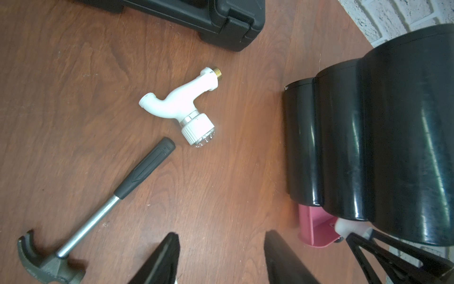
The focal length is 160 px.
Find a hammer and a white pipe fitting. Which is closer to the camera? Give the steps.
Hammer: at (49, 268), depth ≈ 14.1 cm
White pipe fitting: at (177, 108), depth ≈ 18.7 cm
Comparison: 14.1 < 18.7
Closer: hammer
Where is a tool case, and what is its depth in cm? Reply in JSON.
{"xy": [229, 22], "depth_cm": 18.3}
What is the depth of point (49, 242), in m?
0.152
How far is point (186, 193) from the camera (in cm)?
21.5
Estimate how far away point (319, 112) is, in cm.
23.5
